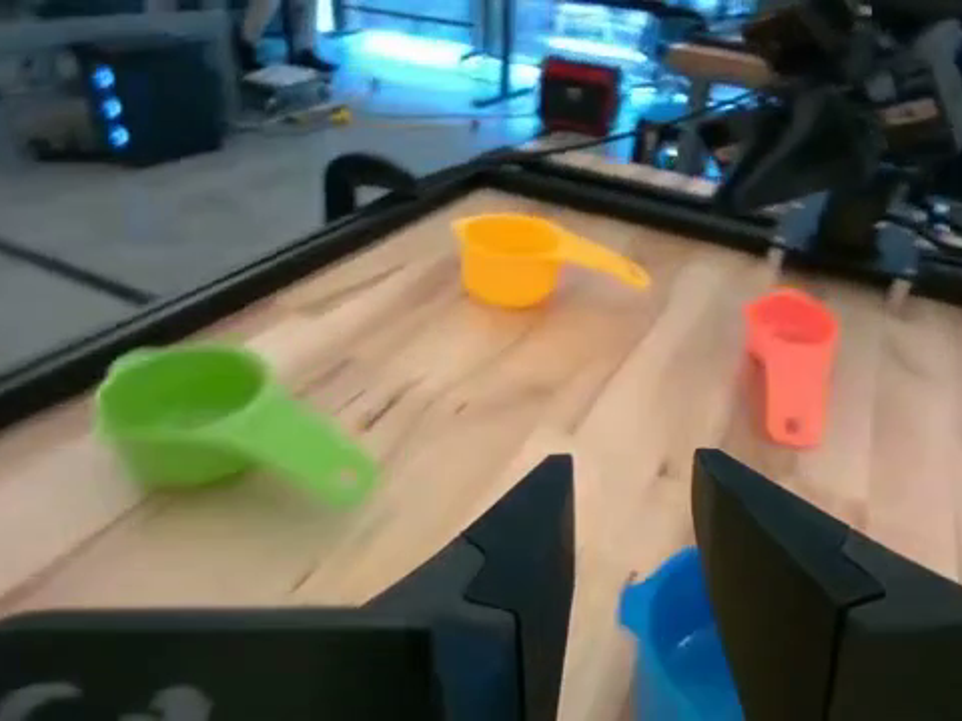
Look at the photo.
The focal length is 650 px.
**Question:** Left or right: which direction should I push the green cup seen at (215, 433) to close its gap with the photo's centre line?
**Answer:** Right.

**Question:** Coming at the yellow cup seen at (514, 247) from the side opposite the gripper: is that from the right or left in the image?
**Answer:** Left.

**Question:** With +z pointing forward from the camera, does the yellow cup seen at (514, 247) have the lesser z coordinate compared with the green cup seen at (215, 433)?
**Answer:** No.

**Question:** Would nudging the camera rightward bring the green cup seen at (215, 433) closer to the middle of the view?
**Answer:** No.

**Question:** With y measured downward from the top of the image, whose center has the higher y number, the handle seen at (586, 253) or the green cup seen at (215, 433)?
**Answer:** The green cup.

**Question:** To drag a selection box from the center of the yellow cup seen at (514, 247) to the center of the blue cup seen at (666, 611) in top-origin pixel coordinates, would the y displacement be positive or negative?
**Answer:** Positive.

